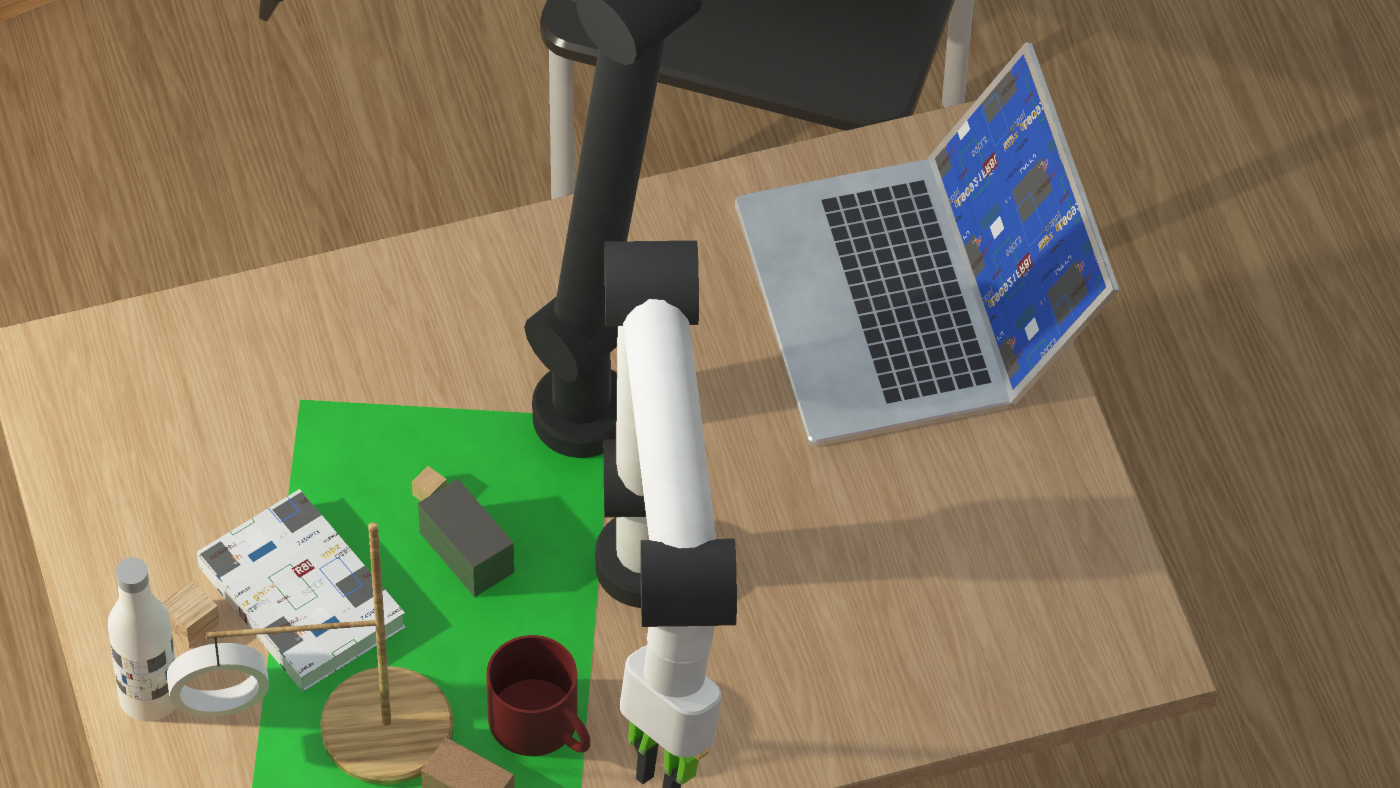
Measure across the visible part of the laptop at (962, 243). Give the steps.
True size ≈ 36.0 cm
Edge pixels: (768, 313), (1087, 200)
Apparent size = √((1087 - 768)² + (313 - 200)²) = 338 px
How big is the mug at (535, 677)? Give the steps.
True size ≈ 11.7 cm
Edge pixels: (532, 635), (541, 755)
Apparent size = √((541 - 532)² + (755 - 635)²) = 120 px
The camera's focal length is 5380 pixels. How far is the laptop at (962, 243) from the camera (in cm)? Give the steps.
Depth = focal length · true size / apparent size = 5380 · 36.0 / 338 = 573.0 cm
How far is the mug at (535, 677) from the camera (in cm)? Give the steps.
Depth = focal length · true size / apparent size = 5380 · 11.7 / 120 = 524.5 cm
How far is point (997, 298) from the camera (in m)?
5.524
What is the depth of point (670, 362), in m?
4.751
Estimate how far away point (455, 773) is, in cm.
520.0
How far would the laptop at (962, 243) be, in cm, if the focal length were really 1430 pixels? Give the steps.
Depth = focal length · true size / apparent size = 1430 · 36.0 / 338 = 152.3 cm
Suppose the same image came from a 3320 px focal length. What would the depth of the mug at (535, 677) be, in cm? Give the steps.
Depth = focal length · true size / apparent size = 3320 · 11.7 / 120 = 323.7 cm
